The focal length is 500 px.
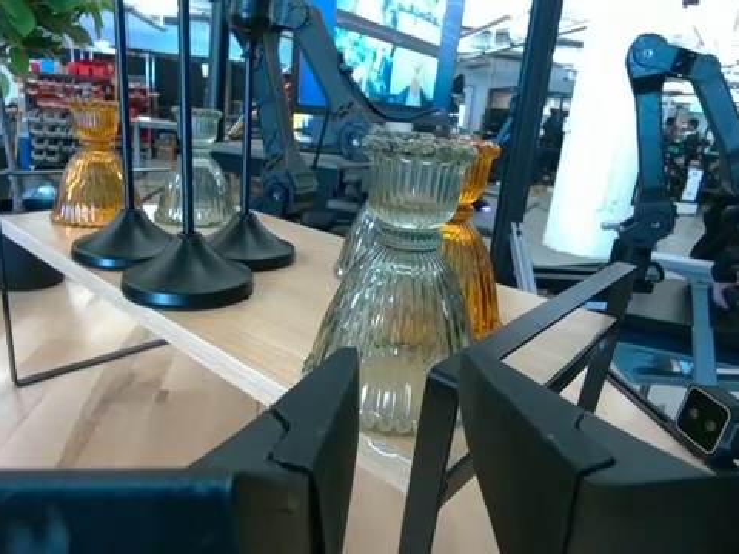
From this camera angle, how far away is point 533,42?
0.763m

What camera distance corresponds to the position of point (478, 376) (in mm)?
92

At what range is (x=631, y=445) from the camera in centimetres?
6.4

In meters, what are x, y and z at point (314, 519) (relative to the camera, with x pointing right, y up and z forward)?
(-0.007, -0.030, 0.062)

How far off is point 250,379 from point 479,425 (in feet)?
0.386

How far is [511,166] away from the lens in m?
0.852

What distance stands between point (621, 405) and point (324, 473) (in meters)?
0.630

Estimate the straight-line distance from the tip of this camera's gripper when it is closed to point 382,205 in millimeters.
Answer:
69

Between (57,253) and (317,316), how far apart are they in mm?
191

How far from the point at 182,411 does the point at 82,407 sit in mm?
96

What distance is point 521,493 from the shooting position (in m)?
0.075

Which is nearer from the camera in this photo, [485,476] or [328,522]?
[328,522]

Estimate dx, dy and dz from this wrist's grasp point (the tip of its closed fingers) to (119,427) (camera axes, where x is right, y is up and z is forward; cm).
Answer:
(-24.1, -11.9, 34.7)

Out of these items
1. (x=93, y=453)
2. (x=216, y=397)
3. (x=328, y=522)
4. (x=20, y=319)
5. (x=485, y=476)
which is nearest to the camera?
(x=328, y=522)

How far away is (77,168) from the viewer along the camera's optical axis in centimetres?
37.2

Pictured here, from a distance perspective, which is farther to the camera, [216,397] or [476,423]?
[216,397]

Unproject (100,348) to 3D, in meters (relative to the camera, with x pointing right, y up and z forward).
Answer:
(-0.316, -0.084, 0.581)

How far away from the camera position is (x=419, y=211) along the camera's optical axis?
0.159 m

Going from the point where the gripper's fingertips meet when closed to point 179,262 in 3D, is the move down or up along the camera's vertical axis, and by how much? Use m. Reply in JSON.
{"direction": "up", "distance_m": 0.028}

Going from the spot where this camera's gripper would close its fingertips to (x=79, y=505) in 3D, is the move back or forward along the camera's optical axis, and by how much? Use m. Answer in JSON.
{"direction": "back", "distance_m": 0.074}

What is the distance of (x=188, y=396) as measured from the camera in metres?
0.506

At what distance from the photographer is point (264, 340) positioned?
0.215 m

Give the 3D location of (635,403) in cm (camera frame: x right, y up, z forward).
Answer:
(32.4, -15.5, 60.5)

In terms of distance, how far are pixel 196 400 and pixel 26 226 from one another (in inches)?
8.87

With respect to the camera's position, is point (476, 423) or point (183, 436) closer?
point (476, 423)

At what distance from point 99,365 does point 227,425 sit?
0.613 feet

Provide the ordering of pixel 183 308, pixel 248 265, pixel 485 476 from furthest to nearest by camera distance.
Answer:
pixel 248 265 → pixel 183 308 → pixel 485 476
